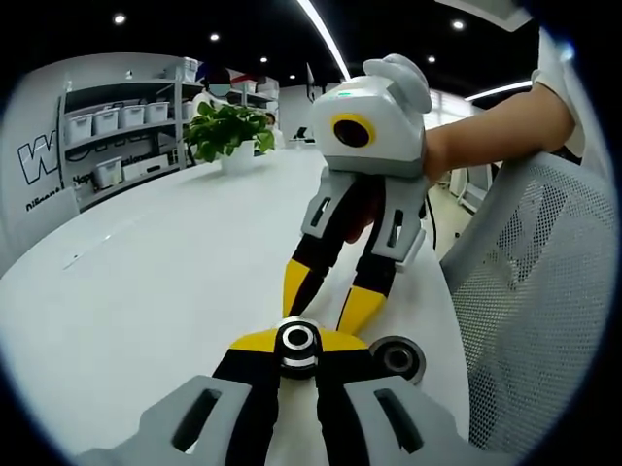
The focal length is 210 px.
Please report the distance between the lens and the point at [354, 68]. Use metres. ~3.770 m
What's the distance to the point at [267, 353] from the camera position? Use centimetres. ~7.9 cm
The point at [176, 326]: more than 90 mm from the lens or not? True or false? True
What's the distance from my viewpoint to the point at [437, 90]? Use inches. ~146.5 in
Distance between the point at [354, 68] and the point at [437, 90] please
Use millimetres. ~2461 mm
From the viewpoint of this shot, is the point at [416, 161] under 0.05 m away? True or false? False
